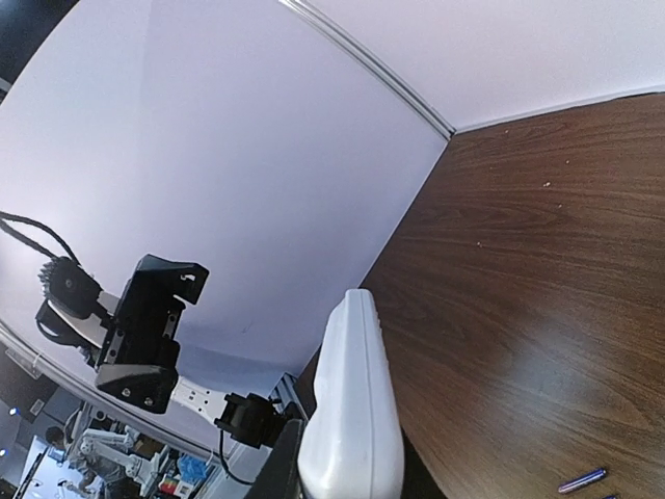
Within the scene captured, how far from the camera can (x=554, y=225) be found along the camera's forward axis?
15.88 inches

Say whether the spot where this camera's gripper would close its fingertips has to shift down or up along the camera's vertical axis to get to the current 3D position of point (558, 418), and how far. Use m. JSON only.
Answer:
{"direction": "down", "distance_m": 0.108}

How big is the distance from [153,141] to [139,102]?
3.82 inches

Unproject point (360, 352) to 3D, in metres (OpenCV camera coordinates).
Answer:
(0.006, 0.030, 0.096)

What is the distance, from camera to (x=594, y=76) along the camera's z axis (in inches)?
16.55

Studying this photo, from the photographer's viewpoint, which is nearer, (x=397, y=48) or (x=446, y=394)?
(x=446, y=394)

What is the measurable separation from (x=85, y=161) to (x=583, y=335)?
0.880m

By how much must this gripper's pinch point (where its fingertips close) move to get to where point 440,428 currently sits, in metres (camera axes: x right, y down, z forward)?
(0.121, 0.163, 0.281)

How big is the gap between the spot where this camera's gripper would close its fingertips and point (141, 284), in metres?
0.263

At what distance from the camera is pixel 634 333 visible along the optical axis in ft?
0.791

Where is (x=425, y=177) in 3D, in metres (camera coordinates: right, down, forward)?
(0.225, -0.180, 0.875)

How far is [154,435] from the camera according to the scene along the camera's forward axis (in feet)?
2.193

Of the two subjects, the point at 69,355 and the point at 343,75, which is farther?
the point at 343,75

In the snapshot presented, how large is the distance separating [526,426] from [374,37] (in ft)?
2.590

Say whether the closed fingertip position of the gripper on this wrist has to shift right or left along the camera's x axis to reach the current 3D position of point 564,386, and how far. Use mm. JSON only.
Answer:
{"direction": "right", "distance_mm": 221}

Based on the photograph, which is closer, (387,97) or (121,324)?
(121,324)

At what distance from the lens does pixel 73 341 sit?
0.279m

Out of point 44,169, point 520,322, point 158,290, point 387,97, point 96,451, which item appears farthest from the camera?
point 96,451

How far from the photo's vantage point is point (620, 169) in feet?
1.125

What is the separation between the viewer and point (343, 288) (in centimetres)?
81.9

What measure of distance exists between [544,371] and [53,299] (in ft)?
1.495

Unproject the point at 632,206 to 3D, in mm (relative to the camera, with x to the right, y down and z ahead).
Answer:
(341, -47, 306)

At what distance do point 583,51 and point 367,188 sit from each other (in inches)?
21.77

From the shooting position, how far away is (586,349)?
0.915 feet

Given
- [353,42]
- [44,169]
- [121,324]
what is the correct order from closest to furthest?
[121,324]
[44,169]
[353,42]

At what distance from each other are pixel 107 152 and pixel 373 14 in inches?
24.93

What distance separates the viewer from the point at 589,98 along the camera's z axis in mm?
454
